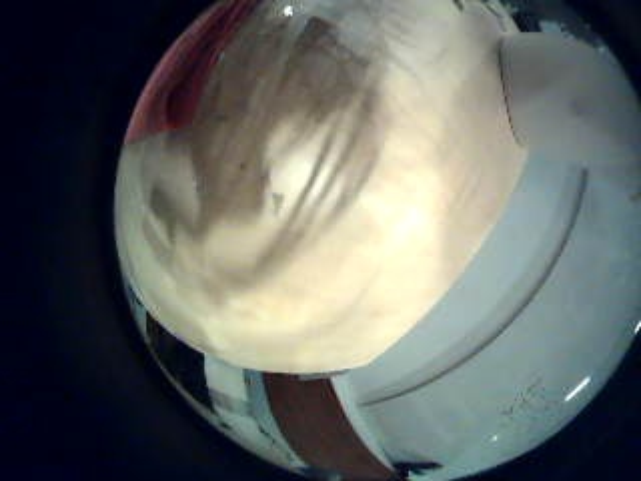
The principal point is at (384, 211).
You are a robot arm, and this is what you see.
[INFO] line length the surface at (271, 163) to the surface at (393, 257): 0.111 m
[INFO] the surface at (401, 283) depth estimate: 0.151 m
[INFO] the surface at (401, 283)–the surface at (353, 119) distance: 0.153 m
